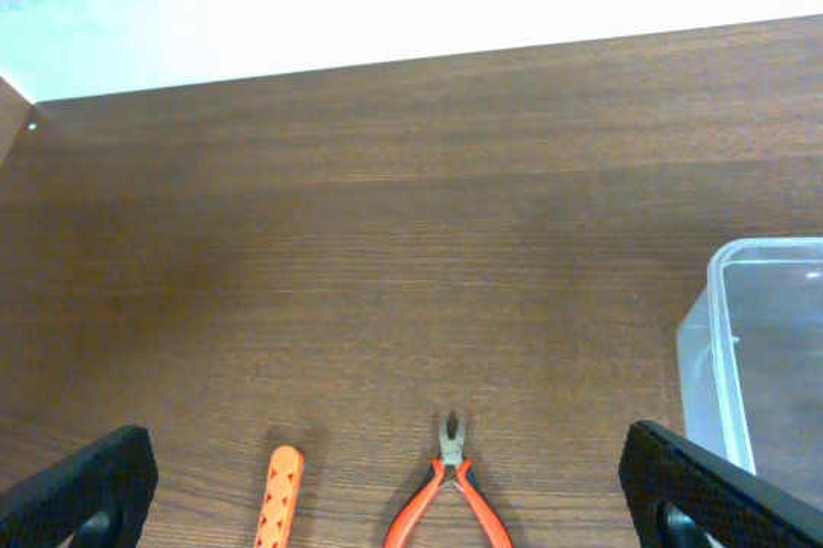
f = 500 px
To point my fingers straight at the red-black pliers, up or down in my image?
Nudge it down.
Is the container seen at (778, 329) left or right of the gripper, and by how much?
Probably 9.8 inches right.
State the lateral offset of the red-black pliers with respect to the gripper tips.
1.4 inches right.
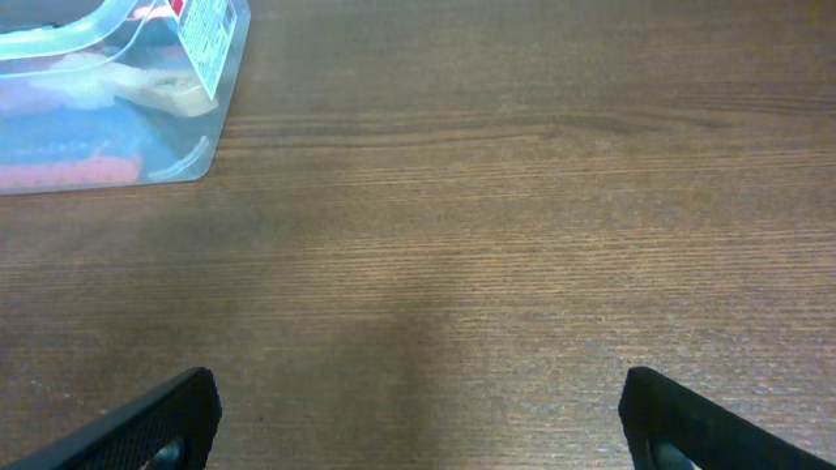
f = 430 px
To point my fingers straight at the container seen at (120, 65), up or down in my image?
Nudge it up.
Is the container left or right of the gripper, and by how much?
Probably 4.9 inches left.
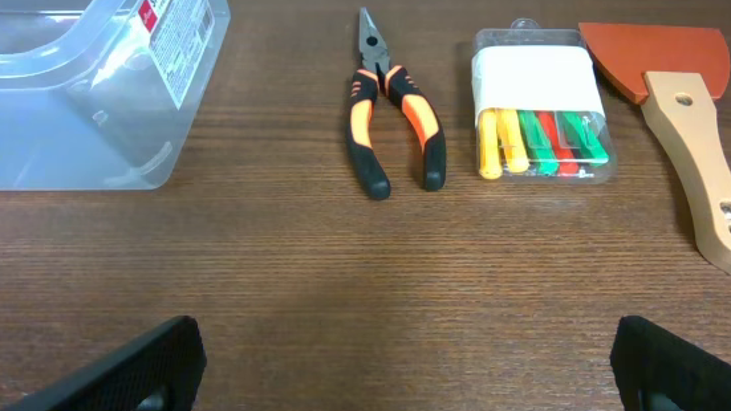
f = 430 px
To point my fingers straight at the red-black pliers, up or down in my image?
Nudge it up.
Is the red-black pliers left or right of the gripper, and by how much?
Probably 0.7 inches left.
